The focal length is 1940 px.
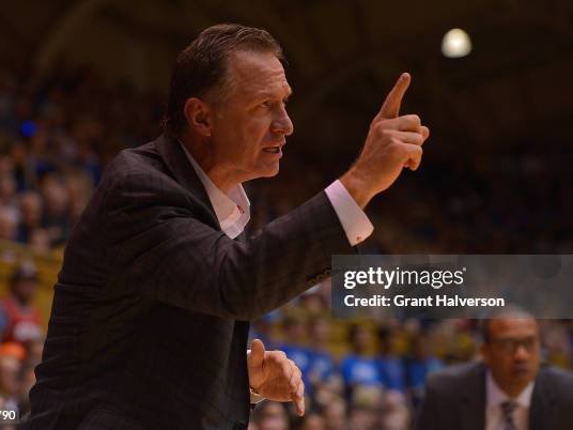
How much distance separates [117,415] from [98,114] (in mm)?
15069

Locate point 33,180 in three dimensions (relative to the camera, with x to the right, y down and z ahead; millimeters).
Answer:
(-1633, -224, 12504)

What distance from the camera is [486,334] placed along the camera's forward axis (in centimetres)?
475

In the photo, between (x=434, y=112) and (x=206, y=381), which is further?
(x=434, y=112)

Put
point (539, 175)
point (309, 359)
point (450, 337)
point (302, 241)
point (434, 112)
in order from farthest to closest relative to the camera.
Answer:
point (539, 175)
point (434, 112)
point (309, 359)
point (450, 337)
point (302, 241)

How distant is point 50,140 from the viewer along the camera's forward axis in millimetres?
14269

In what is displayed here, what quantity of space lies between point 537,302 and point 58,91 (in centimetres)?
1340

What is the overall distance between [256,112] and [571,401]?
6.89ft

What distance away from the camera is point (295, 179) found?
849cm

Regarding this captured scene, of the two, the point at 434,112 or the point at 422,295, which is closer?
the point at 422,295

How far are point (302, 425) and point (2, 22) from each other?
14.4 metres

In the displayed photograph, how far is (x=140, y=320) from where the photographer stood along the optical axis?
2657mm

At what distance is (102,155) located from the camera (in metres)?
13.3

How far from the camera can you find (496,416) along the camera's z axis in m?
4.95

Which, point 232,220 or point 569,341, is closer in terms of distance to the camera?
point 232,220

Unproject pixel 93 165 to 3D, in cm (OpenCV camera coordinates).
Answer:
(-131, -34, 1315)

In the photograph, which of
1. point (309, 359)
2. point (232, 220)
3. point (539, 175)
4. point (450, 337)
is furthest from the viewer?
point (539, 175)

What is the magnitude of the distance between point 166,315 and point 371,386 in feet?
12.4

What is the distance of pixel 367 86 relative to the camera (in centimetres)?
1724

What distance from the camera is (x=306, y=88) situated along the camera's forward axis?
39.2 ft

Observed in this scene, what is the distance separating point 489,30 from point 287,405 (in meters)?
9.77

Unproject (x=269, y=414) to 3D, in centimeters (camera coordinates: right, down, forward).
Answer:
(-6, 74, 723)

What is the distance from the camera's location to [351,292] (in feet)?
13.8
